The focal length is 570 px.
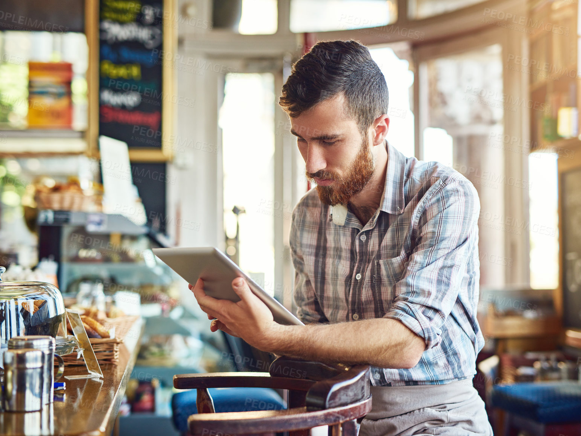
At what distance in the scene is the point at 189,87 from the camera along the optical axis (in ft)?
15.1

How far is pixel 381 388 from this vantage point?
4.45ft

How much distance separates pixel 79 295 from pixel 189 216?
235 centimetres

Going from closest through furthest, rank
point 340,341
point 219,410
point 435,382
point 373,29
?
point 340,341 < point 435,382 < point 219,410 < point 373,29

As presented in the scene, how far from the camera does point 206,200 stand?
464cm

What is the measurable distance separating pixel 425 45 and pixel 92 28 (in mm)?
2460

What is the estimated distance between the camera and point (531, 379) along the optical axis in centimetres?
307

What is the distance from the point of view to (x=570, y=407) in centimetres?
239

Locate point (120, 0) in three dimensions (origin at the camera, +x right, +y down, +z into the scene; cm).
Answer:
(-124, -158, 414)

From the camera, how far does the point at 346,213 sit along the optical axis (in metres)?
1.55

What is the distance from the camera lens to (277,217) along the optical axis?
185 inches

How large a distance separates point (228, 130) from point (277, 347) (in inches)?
149

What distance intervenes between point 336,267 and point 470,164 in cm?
289

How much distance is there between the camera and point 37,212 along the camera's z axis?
116 inches

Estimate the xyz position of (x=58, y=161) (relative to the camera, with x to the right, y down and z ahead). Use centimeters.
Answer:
(-164, -40, 402)

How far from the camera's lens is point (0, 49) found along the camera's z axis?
13.2 feet

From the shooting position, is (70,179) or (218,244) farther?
(218,244)

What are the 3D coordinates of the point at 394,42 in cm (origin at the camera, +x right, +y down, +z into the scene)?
(81, -137, 440)

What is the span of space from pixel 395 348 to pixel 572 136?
2.39 metres

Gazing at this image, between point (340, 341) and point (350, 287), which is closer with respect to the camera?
point (340, 341)

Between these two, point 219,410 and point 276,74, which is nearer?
point 219,410

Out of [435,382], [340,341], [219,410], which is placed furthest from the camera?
[219,410]

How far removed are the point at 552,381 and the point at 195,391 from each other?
1940mm
